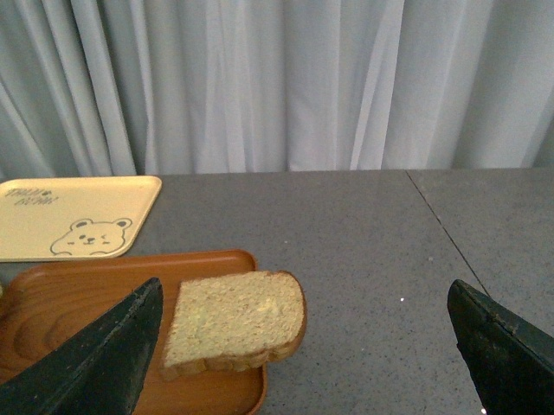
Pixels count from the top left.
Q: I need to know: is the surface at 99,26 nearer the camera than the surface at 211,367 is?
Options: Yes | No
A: No
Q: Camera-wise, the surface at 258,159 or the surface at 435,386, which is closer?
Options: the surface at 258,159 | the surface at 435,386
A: the surface at 435,386
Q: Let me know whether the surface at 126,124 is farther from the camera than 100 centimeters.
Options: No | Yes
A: No
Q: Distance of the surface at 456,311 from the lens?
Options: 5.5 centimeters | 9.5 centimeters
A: 9.5 centimeters
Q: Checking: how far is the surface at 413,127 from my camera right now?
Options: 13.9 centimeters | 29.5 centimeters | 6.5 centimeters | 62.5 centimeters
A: 62.5 centimeters
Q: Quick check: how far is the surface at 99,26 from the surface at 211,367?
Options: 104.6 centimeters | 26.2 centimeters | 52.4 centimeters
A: 52.4 centimeters
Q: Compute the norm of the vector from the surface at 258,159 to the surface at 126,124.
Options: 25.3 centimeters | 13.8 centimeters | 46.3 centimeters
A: 25.3 centimeters
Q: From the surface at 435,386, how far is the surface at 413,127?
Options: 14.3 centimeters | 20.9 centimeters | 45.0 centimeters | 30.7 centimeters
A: 45.0 centimeters
